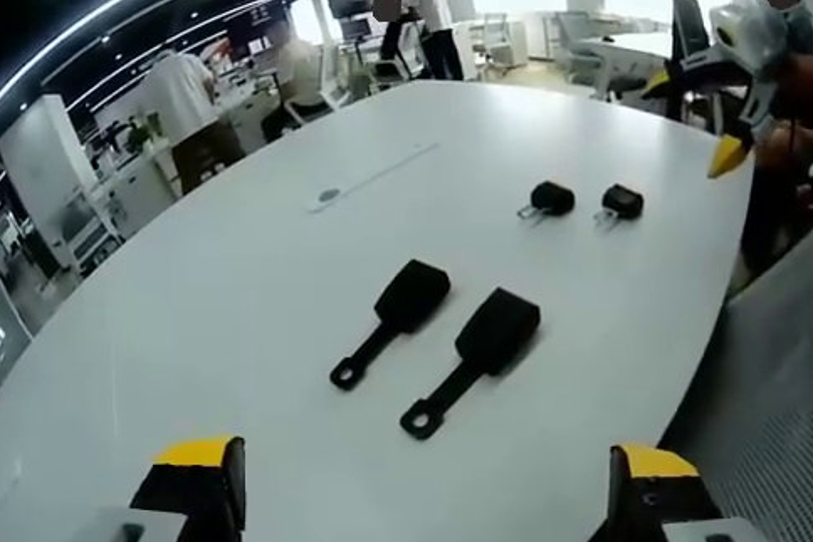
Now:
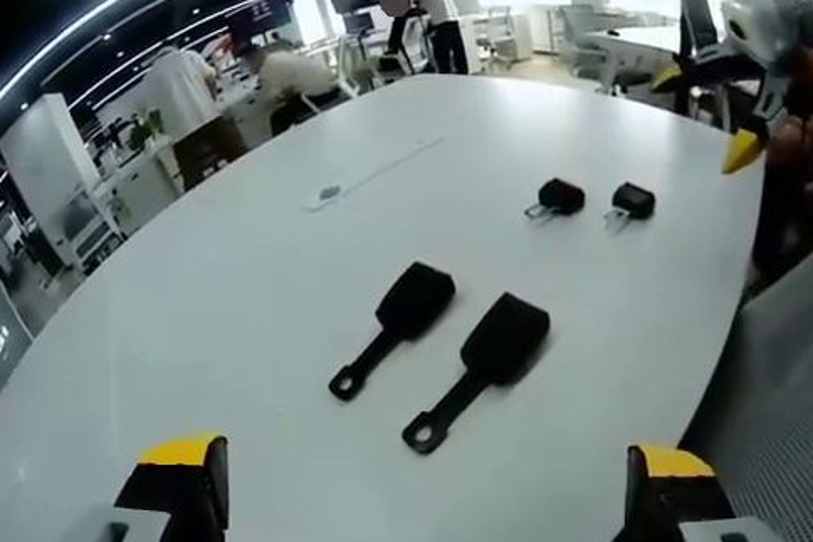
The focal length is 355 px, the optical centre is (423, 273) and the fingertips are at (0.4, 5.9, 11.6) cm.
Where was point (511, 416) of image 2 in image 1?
[504, 405]
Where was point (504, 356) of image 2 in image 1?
[497, 348]
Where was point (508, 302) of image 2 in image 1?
[500, 297]
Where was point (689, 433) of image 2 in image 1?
[673, 425]
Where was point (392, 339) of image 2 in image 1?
[390, 332]
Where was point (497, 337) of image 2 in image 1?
[490, 329]
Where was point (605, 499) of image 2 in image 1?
[592, 486]
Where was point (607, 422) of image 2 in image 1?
[594, 412]
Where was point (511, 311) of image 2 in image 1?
[503, 305]
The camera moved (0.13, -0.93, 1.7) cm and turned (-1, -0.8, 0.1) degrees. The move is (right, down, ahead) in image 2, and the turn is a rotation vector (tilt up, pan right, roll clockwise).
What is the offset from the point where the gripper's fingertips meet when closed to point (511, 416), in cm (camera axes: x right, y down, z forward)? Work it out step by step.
In image 1: (504, 405)
Lens distortion: too large to triangulate
Depth by eye: about 26.1 cm
Right of the camera: about 7.0 cm
Down from the camera: about 11.4 cm
From the fingertips = (right, down, depth) - fingertips = (7.0, 11.4, 26.1) - (0.4, 5.9, 11.6) = (6.6, 5.5, 14.5) cm
Would the fingertips close on that exact spot? no
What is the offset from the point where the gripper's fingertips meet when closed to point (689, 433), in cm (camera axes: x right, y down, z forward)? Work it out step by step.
In image 1: (673, 425)
Lens distortion: too large to triangulate
Depth by eye: about 20.4 cm
Right of the camera: about 21.3 cm
Down from the camera: about 12.8 cm
From the fingertips = (right, down, depth) - fingertips = (21.3, 12.8, 20.4) - (0.4, 5.9, 11.6) = (20.9, 6.9, 8.8) cm
Would the fingertips close on that exact spot? no
